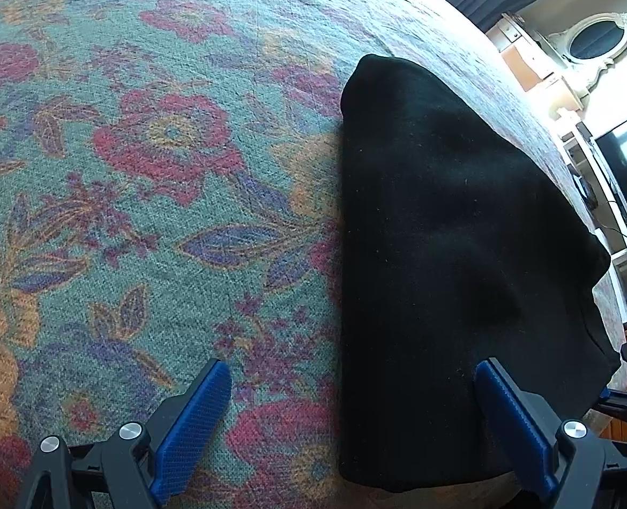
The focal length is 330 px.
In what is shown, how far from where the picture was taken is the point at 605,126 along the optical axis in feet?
5.043

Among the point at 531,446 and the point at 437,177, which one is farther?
the point at 437,177

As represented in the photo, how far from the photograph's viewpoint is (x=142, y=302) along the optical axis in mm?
114

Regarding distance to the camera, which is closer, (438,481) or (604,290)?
(438,481)

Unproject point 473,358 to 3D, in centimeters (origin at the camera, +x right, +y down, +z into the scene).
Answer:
(6.8, 4.4, 12.4)

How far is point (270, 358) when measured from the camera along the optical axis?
0.132 m

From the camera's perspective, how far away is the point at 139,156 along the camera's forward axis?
13.8 centimetres

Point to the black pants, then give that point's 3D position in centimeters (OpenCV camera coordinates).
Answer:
[458,262], at (7.0, 0.4, 14.7)

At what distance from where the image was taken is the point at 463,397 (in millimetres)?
113

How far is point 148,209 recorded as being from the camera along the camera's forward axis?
0.428 feet

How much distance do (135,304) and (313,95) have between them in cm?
18.9

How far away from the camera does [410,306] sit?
131mm

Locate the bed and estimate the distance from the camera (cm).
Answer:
[110,155], 13.0 cm

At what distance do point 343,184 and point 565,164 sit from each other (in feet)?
3.442

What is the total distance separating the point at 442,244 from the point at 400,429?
8.9 cm

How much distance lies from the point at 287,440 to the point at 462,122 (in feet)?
0.706

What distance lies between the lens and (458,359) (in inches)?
4.79

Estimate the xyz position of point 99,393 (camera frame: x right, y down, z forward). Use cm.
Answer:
(-7.9, 4.8, 9.3)

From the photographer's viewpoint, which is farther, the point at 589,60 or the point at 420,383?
the point at 589,60
